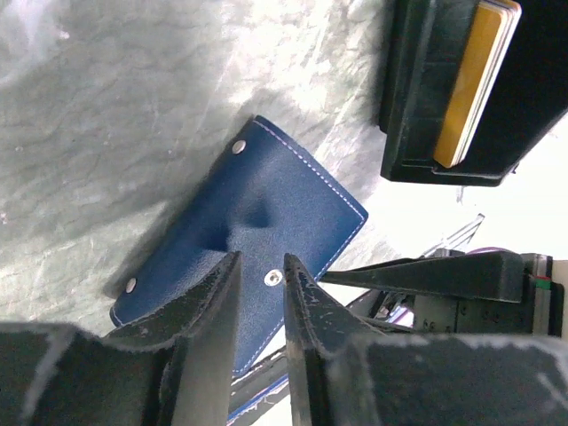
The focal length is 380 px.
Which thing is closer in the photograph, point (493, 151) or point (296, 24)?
point (296, 24)

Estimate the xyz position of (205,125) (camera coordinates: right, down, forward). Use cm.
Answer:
(-3.1, -3.5, 15.1)

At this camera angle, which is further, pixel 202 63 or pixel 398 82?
pixel 398 82

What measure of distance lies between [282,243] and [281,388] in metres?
0.309

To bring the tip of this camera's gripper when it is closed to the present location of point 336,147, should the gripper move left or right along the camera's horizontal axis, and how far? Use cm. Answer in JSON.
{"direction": "right", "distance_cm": 4.0}

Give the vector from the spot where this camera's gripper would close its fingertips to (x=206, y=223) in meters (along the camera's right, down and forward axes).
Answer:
(-0.024, -0.014, 0.013)

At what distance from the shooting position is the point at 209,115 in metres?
0.150

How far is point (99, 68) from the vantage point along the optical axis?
0.112m

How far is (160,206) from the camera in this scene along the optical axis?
0.158m

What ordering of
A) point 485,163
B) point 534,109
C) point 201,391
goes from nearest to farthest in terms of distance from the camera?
point 201,391 → point 485,163 → point 534,109

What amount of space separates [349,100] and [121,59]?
129mm

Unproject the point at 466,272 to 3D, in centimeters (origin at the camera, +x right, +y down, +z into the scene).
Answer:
(9.3, 3.0, 19.7)

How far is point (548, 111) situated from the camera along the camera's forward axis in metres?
0.251

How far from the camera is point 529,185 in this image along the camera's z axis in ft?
2.282

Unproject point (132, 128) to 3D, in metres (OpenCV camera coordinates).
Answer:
(-0.052, -0.029, 0.130)

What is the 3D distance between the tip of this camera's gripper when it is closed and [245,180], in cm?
3.5

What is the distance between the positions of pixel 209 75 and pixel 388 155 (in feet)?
0.392

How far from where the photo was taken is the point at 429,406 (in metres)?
0.030

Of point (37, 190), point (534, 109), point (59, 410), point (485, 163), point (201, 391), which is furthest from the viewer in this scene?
point (534, 109)

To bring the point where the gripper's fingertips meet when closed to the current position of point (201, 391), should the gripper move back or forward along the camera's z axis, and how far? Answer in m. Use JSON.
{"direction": "back", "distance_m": 0.073}

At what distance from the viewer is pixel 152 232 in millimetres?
162

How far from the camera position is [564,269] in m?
0.171

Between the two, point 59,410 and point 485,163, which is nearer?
point 59,410

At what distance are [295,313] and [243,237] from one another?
0.079 metres

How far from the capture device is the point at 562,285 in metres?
0.169

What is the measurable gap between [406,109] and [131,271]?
0.152 meters

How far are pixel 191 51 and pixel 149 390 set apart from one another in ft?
0.367
